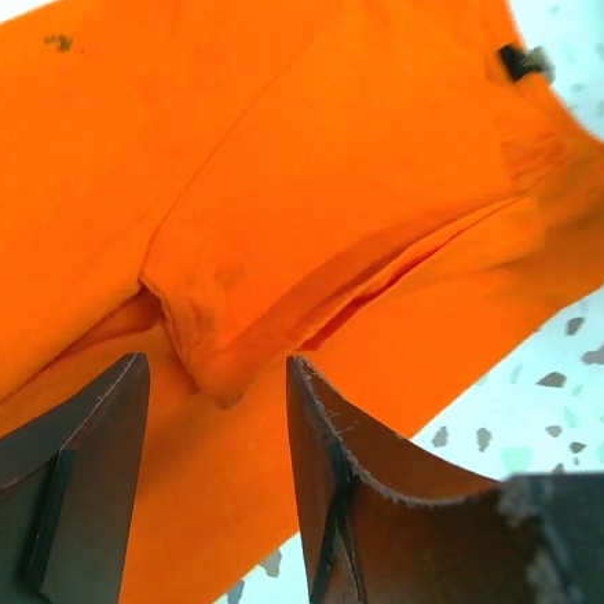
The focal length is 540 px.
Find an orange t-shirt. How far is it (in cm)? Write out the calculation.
Location: (241, 156)
Endpoints: (59, 2), (291, 482)
Span in pixels = √((291 − 59)² + (482 − 2)²) = 533 px
Actual span ≈ 19.6 cm
Depth = focal length × actual span ÷ span in pixels = 540 × 19.6 ÷ 533 = 19.9 cm
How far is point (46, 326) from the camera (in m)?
0.177
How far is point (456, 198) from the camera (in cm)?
23.3
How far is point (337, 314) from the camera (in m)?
0.210
